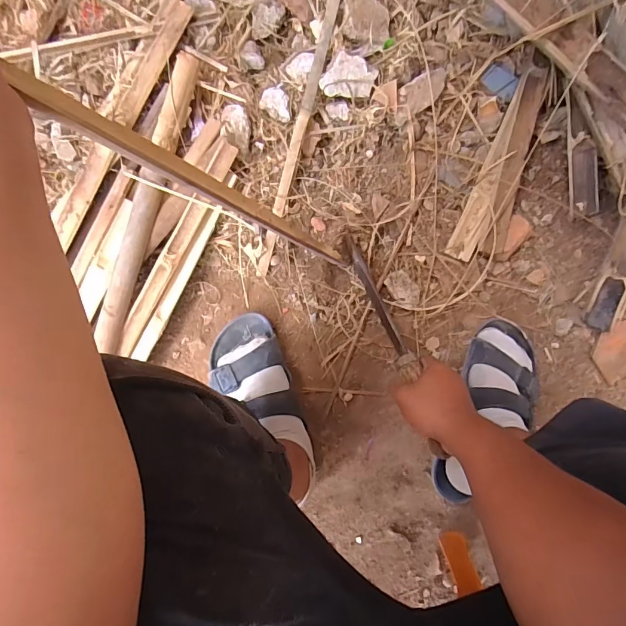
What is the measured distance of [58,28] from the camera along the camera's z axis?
634mm

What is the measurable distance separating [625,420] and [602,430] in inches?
1.05

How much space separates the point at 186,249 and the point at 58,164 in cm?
24.0

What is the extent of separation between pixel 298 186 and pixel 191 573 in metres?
0.528

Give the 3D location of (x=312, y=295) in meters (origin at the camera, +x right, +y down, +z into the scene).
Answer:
(-0.001, -0.027, 0.636)

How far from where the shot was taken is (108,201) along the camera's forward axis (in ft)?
1.907

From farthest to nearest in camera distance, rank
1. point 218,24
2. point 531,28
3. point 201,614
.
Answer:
point 218,24
point 531,28
point 201,614

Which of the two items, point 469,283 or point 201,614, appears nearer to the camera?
point 201,614

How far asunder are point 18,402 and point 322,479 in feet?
1.803

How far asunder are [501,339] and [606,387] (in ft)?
0.660

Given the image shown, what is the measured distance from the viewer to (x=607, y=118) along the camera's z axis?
583 millimetres

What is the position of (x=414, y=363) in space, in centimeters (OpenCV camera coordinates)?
(12.6, 6.3, 52.3)

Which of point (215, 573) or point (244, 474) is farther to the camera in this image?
point (244, 474)

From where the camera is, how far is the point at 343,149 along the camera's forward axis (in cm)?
65.1

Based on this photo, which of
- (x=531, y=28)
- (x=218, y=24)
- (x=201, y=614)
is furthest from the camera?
(x=218, y=24)

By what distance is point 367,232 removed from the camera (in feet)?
2.103

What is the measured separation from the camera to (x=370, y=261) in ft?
2.110

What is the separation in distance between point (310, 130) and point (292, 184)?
90 millimetres

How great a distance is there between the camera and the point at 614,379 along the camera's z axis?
66.3cm

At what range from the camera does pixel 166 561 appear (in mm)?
229

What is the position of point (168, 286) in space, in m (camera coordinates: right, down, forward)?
(-0.208, -0.038, 0.605)

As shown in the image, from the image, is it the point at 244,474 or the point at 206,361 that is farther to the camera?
the point at 206,361

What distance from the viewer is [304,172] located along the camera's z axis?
2.125 feet
